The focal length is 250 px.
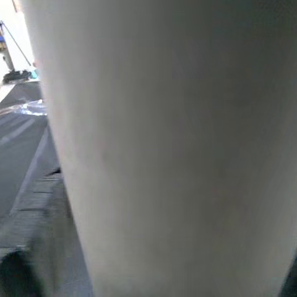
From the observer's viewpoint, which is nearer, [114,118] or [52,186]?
[114,118]

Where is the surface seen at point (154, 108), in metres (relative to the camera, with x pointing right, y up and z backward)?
(0.001, 0.007, -0.044)

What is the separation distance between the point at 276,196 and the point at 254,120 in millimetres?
19

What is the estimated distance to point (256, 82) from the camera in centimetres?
4.1

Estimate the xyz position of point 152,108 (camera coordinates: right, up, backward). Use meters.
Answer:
(0.001, 0.007, -0.044)

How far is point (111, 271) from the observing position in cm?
6.2

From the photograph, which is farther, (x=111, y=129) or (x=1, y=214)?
(x=1, y=214)

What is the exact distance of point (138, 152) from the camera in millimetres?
48

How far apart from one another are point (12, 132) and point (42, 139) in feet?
0.304

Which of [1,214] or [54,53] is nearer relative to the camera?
[54,53]

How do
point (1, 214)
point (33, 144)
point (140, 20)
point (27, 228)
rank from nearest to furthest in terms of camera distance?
1. point (140, 20)
2. point (27, 228)
3. point (1, 214)
4. point (33, 144)

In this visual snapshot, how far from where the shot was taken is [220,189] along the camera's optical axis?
2.01 inches

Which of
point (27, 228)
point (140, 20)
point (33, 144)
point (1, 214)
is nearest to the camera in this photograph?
point (140, 20)

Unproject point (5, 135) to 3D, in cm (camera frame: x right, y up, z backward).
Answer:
(-30.4, 2.7, -51.3)

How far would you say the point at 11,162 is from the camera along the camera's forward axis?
422 millimetres

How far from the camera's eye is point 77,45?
0.042 meters

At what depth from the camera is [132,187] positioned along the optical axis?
2.07 inches

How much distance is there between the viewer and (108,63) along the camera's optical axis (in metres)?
0.042

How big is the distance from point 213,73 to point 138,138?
0.056ft

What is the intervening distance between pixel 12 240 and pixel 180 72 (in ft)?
0.170

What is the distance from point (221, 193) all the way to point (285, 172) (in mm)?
13

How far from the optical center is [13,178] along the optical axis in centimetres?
38.0
